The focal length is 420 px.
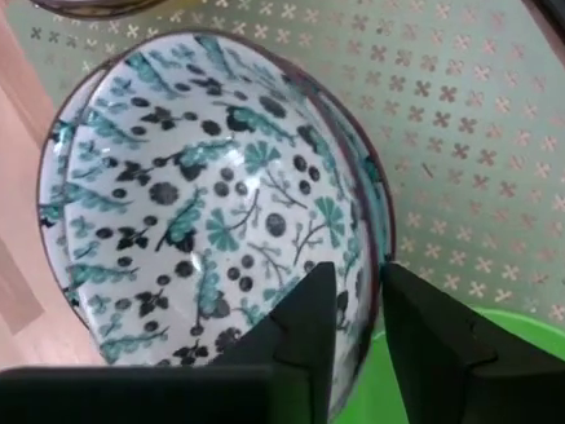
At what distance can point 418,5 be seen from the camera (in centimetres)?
30.6

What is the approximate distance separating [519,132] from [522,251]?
87mm

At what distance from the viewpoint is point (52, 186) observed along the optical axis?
143mm

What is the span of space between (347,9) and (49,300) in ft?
1.224

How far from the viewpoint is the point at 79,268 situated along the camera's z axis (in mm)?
147

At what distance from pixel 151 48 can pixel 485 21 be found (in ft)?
0.865

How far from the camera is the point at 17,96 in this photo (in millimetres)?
413

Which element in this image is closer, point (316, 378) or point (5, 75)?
point (316, 378)

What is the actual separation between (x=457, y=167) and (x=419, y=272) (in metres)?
0.084

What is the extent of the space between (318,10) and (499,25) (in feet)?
0.445

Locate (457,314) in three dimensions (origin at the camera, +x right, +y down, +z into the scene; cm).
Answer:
(3.1, 1.8, 7.4)

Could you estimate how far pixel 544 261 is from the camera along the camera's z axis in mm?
293

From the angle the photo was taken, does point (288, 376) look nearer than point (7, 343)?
Yes

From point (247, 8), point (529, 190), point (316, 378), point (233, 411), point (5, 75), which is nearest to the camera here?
point (233, 411)

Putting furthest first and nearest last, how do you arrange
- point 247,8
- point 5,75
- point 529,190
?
point 5,75 → point 247,8 → point 529,190

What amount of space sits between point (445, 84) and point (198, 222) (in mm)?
231

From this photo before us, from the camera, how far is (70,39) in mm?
394

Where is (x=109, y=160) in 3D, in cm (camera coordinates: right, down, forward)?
(-5.8, -1.7, 14.8)

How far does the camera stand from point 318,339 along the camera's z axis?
0.224 feet

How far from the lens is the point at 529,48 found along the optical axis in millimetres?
287

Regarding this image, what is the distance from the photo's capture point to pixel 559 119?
284 mm

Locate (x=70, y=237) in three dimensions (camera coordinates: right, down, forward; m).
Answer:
(-0.070, 0.008, 0.145)

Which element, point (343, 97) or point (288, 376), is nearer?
point (288, 376)
